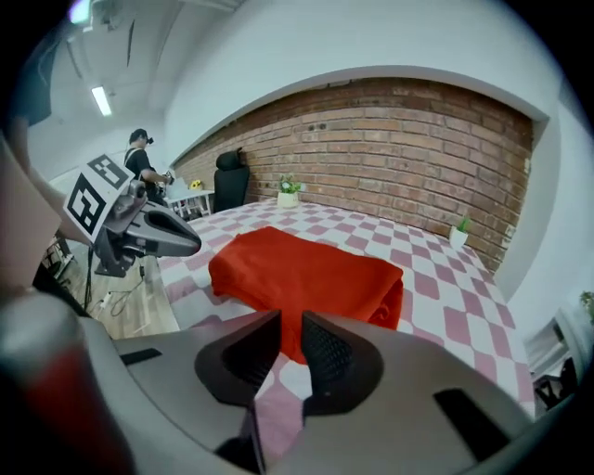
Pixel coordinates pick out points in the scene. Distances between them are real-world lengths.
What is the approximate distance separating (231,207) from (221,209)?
0.541 ft

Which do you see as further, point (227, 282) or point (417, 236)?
point (417, 236)

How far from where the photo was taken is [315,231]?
48.4 centimetres

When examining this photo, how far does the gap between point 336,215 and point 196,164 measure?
7.727 feet

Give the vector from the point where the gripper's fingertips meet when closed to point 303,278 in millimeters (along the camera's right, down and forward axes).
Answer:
(24, 7, 126)

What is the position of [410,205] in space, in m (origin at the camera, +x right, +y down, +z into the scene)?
(0.543, -0.174, 0.525)

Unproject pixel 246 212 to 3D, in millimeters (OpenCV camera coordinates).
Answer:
(-235, -154, 684)

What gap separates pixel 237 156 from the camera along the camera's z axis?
0.961 meters

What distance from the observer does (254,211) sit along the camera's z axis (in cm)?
71.0

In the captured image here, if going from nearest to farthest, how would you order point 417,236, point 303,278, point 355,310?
1. point 355,310
2. point 303,278
3. point 417,236

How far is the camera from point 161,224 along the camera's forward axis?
0.575 ft

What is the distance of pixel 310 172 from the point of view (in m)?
0.783

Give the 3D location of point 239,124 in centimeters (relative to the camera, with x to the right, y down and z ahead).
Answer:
(-45.5, -102.3, 95.7)

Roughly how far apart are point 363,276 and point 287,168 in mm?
870

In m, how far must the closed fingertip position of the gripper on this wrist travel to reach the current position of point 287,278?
0.130

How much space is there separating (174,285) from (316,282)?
30.0 cm

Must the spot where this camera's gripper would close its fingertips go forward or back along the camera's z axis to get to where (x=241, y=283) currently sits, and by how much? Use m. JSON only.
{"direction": "forward", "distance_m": 0.130}

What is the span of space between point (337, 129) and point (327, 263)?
0.722 metres

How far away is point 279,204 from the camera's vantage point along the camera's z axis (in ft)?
2.530

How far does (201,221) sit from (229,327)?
2.215ft

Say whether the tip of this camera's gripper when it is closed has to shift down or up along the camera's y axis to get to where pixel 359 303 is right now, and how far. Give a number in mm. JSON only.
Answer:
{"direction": "down", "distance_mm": 28}

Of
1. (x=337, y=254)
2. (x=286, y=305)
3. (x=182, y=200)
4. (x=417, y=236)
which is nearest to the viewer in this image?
(x=286, y=305)

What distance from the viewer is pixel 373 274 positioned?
0.710ft

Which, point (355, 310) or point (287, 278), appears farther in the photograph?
point (287, 278)

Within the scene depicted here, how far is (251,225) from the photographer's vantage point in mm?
532

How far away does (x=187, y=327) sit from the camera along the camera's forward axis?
0.173 m

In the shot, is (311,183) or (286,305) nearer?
(286,305)
